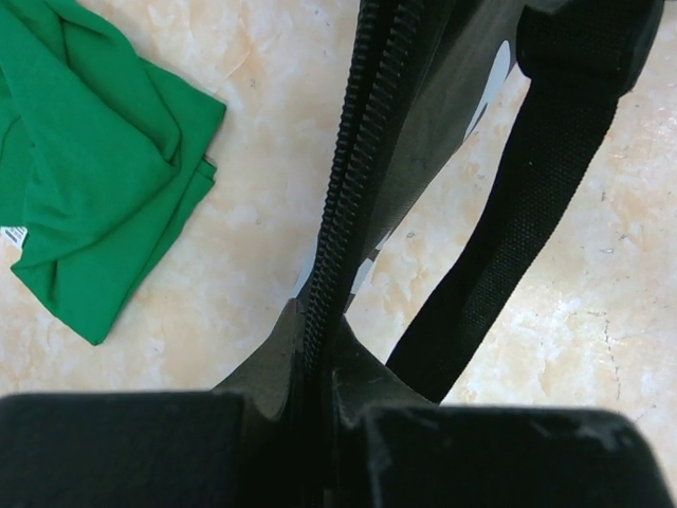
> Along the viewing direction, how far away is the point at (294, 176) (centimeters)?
32.7 centimetres
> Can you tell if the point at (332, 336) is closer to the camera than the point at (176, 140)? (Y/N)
Y
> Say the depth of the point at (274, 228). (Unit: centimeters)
33.2 centimetres
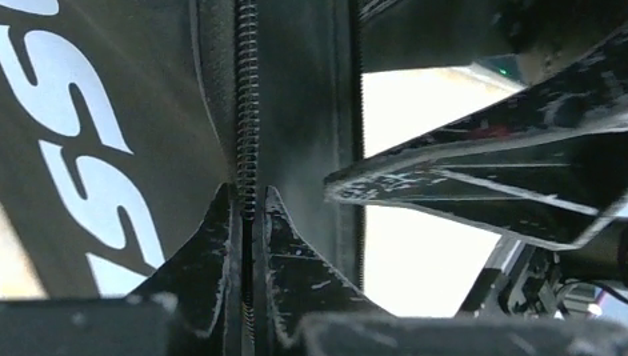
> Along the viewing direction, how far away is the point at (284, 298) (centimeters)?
7.9 centimetres
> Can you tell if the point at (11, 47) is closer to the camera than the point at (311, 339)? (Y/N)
N
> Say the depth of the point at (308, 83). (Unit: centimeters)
19.3 centimetres
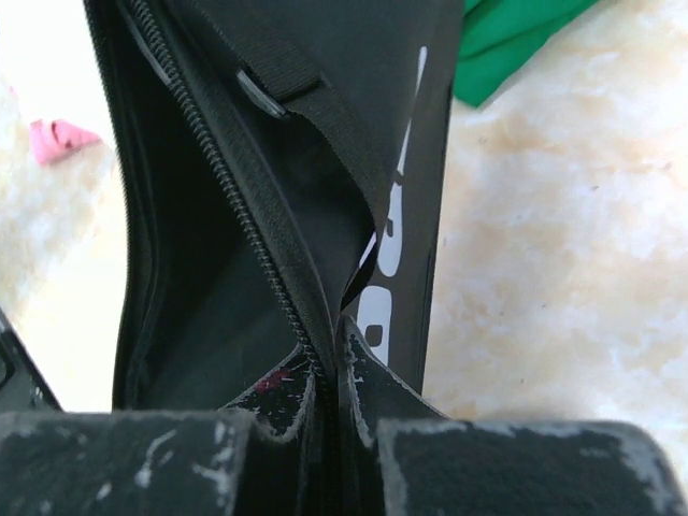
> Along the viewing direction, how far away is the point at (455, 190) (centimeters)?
35.7 centimetres
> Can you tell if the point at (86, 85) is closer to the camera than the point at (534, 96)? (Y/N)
N
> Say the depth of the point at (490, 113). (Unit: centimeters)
35.7 centimetres
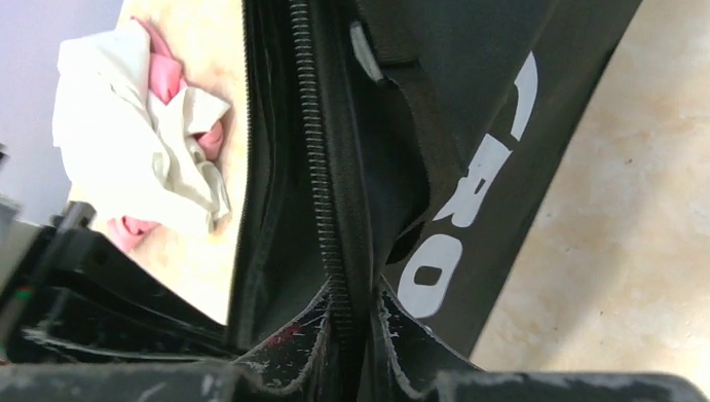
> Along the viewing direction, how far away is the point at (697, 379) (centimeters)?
22.7 centimetres
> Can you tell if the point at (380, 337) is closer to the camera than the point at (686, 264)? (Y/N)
Y
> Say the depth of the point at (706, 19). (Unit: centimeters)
24.1 centimetres
